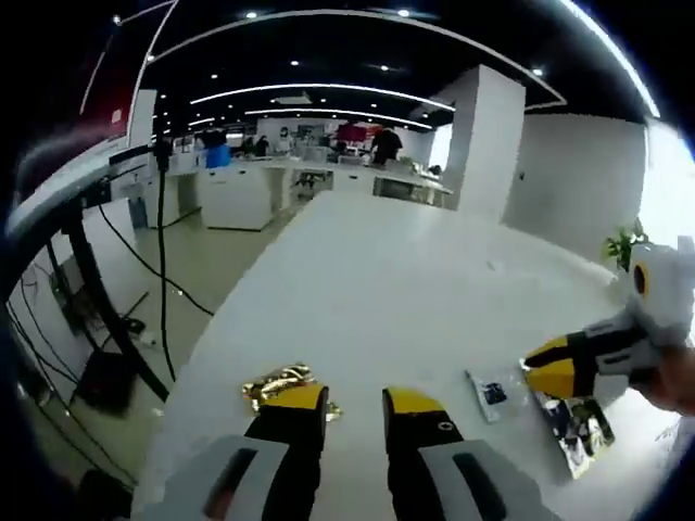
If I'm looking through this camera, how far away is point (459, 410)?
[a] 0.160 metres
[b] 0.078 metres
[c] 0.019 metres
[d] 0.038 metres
a
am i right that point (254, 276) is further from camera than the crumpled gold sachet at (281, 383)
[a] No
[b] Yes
b
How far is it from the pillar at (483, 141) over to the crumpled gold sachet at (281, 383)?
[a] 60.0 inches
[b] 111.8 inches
b
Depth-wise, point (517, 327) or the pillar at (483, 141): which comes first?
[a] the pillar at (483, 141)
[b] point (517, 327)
b
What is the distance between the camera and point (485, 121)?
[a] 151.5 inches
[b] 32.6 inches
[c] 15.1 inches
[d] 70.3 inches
d
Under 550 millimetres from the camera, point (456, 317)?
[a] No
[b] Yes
b
